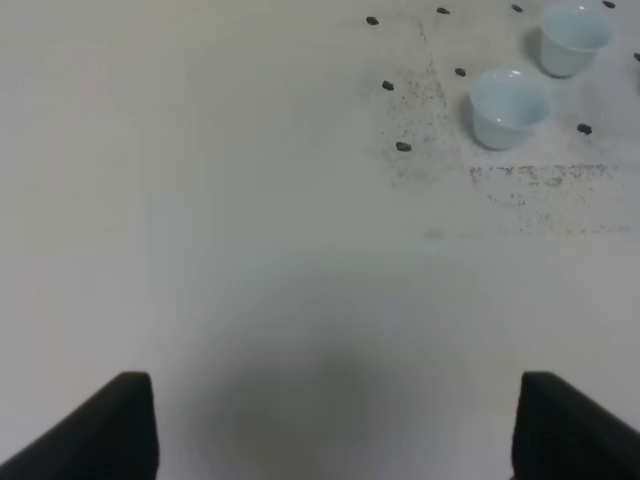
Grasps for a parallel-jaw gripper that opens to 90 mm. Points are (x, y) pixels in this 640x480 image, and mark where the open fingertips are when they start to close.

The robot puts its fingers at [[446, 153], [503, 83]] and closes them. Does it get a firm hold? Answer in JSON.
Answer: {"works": true}

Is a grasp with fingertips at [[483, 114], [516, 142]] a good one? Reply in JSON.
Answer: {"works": false, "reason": "too_narrow"}

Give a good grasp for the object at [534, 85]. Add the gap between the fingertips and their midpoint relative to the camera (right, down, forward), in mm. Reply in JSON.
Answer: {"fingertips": [[447, 109], [553, 147]], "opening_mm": 77, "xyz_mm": [122, -82, 429]}

